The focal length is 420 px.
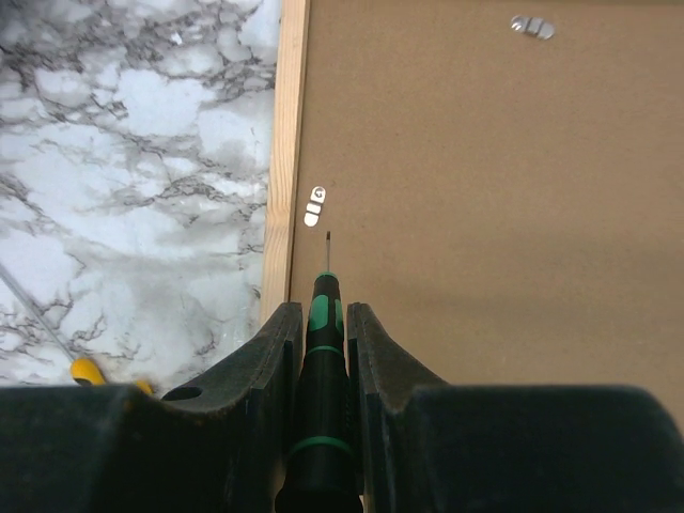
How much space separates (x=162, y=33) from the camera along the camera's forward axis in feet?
0.852

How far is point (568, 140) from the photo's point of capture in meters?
0.227

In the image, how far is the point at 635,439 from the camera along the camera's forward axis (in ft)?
0.101

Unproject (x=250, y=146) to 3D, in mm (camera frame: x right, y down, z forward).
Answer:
(-58, -69, 259)

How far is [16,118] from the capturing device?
0.275 m

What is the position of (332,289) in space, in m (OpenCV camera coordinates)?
(-0.005, 0.012, 0.161)

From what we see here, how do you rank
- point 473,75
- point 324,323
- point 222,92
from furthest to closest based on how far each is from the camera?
point 222,92, point 473,75, point 324,323

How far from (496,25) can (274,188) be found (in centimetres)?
15.2

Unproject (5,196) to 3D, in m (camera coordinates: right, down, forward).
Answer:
(-0.229, -0.042, 0.280)

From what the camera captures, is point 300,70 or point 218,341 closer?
point 300,70

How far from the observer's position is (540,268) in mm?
234

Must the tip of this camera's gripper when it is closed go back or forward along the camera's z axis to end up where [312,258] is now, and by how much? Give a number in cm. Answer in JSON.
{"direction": "forward", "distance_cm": 9.9}

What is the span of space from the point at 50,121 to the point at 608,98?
33.9 cm

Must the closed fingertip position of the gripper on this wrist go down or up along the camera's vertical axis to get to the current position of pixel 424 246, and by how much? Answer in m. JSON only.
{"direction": "up", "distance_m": 0.027}

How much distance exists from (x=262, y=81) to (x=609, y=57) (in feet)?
0.640

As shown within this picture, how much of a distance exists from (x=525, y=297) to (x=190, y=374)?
0.214 m

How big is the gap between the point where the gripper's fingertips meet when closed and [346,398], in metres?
0.047

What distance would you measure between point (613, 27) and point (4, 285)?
16.08 inches

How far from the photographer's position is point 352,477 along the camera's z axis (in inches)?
3.26

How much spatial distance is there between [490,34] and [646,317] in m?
0.178

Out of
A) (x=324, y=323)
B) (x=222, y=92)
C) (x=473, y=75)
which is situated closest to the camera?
(x=324, y=323)

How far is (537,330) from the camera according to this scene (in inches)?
9.32

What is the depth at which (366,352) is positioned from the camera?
0.320 ft

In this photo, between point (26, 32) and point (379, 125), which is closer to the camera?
point (379, 125)

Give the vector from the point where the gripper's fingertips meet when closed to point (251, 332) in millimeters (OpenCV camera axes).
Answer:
(-53, 28, 119)

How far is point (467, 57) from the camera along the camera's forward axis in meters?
0.230

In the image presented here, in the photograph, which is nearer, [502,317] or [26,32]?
[502,317]
